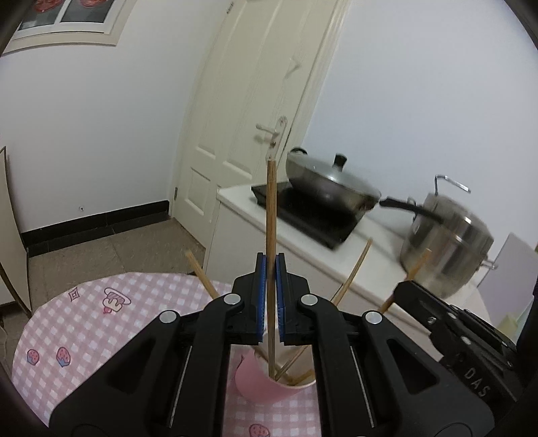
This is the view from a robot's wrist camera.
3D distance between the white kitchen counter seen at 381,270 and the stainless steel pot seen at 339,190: 23.0 cm
